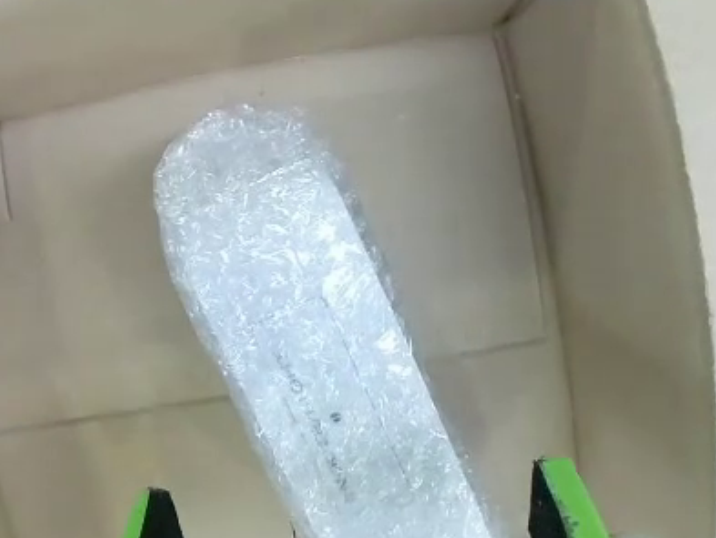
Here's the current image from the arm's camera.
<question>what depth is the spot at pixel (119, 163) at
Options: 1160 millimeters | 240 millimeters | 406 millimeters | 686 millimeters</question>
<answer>240 millimeters</answer>
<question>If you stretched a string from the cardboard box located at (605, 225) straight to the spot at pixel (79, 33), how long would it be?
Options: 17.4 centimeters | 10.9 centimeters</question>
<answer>17.4 centimeters</answer>
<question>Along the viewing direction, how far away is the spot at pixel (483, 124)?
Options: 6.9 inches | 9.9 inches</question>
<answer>9.9 inches</answer>
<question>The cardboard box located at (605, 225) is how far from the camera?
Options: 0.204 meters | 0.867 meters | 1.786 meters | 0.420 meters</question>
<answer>0.204 meters</answer>
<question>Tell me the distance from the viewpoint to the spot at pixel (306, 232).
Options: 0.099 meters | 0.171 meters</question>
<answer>0.171 meters</answer>
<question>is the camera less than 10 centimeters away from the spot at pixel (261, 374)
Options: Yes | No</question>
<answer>No</answer>
